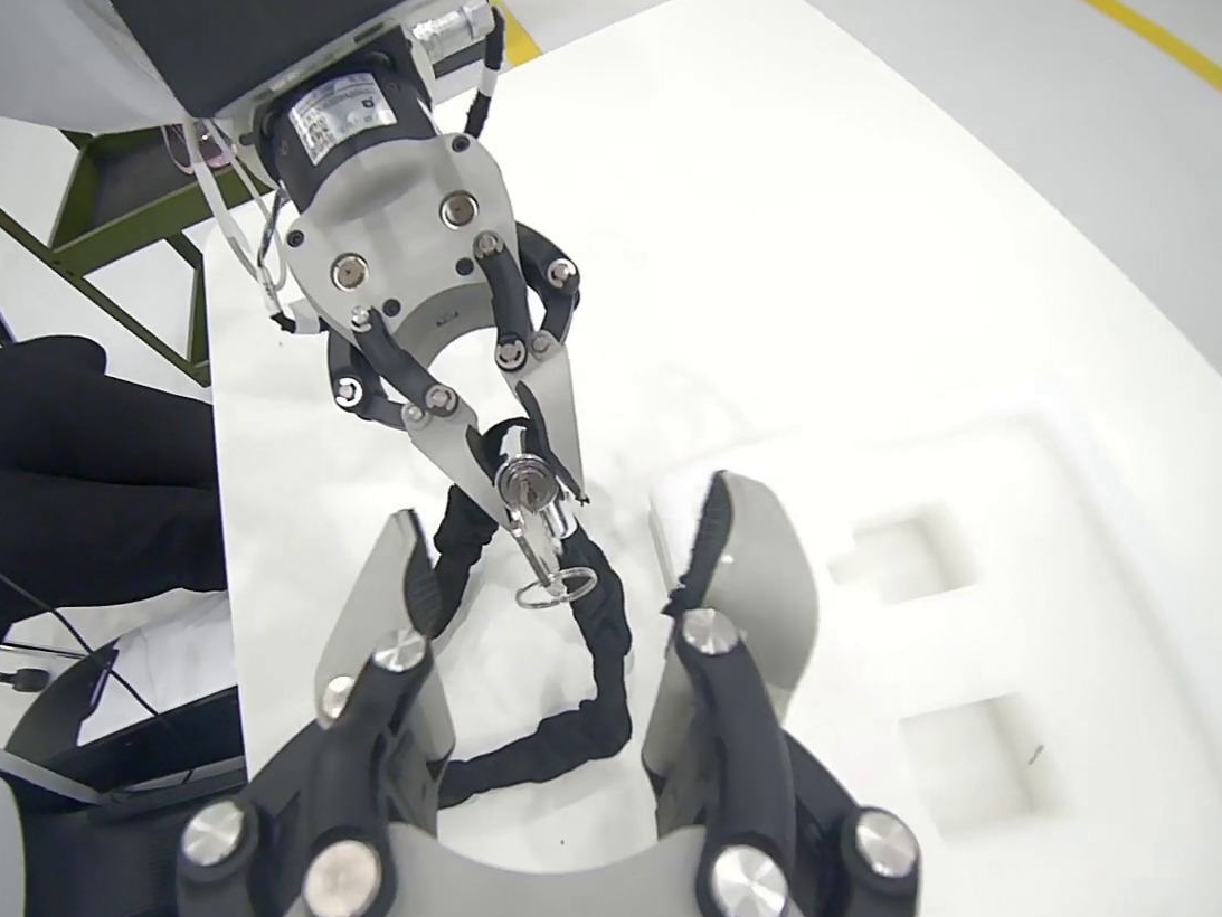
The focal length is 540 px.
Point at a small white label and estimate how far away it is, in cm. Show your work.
Pixel: (350, 105)
Opposite edges: (299, 135), (381, 92)
Span in pixels = √((381 − 299)² + (135 − 92)²) = 93 px
Real span ≈ 2.7 cm
Depth = focal length × real span ÷ span in pixels = 540 × 2.7 ÷ 93 = 15.7 cm
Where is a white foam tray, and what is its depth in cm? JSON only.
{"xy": [1012, 683], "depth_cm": 21.9}
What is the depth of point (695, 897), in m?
0.058
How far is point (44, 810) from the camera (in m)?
0.534
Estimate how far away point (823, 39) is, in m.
0.418
